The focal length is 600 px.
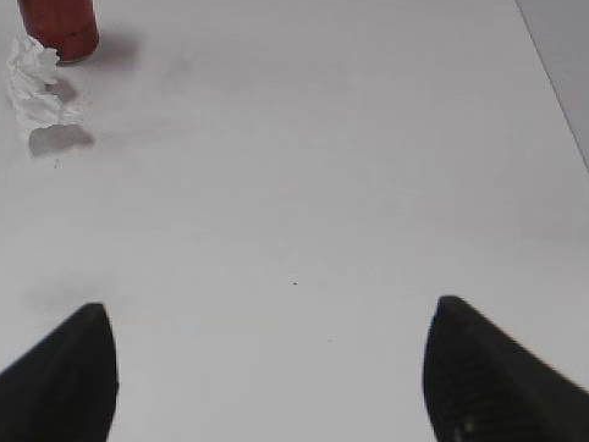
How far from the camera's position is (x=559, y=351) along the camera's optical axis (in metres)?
0.367

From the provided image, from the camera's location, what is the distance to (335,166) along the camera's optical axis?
440 mm

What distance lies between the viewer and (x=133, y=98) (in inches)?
18.30

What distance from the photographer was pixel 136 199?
1.339ft

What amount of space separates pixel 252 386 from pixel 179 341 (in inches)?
2.02

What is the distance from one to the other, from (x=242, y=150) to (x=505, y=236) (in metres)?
0.195

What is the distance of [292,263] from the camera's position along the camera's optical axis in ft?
1.276

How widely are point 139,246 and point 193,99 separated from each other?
0.140 m

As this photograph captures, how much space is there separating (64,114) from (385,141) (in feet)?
0.772

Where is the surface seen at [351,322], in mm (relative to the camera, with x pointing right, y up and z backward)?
(35, -62, -367)

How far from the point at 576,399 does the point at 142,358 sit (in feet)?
0.958

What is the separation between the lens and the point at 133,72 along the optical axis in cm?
48.1

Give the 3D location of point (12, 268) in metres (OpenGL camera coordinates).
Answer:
(-0.175, -0.029, -0.370)

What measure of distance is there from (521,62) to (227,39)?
0.253 meters

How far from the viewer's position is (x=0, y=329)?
346mm

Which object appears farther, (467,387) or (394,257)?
(394,257)

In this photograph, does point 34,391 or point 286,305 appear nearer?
point 34,391

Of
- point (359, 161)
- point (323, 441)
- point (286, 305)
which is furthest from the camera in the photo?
point (359, 161)

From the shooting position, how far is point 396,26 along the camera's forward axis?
0.542 metres

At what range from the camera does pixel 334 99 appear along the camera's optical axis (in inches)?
18.96

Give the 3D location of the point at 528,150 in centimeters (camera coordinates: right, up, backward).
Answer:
(17.8, 5.4, -46.4)

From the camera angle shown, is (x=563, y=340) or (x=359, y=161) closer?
(x=563, y=340)

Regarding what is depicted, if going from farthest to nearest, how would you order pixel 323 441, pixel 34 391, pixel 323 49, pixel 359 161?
pixel 323 49 > pixel 359 161 > pixel 323 441 > pixel 34 391
